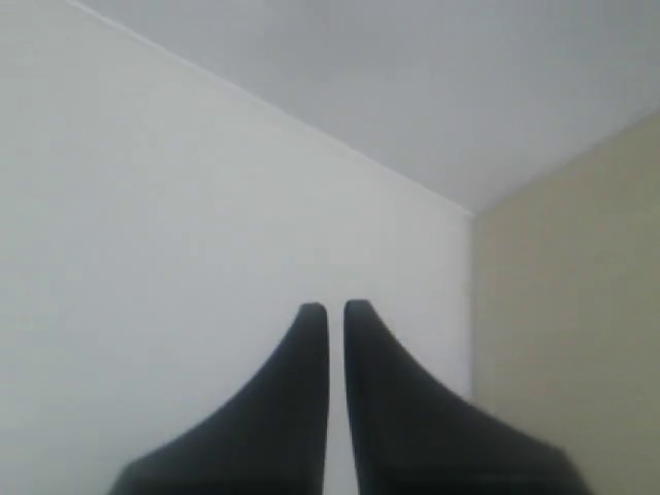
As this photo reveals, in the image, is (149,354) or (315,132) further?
(315,132)

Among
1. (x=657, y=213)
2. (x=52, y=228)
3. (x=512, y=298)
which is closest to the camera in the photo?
(x=52, y=228)

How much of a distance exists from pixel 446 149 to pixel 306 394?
22.89 inches

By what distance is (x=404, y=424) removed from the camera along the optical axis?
0.222 feet

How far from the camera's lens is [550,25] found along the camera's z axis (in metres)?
0.459

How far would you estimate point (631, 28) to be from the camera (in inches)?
17.85

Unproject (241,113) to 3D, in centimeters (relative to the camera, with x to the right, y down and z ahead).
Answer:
(-9.7, -12.4, 57.1)

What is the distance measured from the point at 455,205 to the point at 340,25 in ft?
1.108

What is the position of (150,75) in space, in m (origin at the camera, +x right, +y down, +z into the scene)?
(-0.181, -0.151, 0.520)

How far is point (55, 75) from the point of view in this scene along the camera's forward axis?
1.501 feet

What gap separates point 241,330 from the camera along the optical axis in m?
0.465

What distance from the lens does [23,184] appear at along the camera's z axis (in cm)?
40.4

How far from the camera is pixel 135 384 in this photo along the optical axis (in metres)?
0.394

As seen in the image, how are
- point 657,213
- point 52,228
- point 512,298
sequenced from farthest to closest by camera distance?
point 512,298
point 657,213
point 52,228

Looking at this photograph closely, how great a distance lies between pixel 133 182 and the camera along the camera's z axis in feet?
1.505

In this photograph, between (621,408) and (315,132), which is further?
(315,132)

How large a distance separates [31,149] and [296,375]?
420 mm

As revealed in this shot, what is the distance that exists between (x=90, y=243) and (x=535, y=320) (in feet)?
1.528

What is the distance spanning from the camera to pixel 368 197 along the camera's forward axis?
639mm

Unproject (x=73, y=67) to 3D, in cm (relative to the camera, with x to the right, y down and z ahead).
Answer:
(-23.4, -14.5, 47.2)

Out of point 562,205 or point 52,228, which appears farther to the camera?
point 562,205

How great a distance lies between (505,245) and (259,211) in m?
0.340

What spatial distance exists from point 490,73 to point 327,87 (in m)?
0.171
